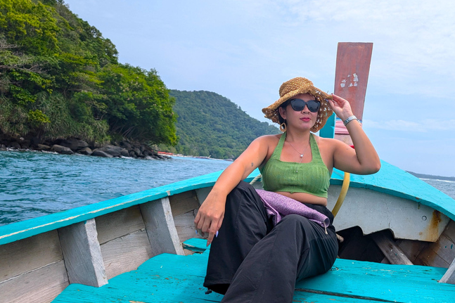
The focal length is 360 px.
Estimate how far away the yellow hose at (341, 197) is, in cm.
225.2
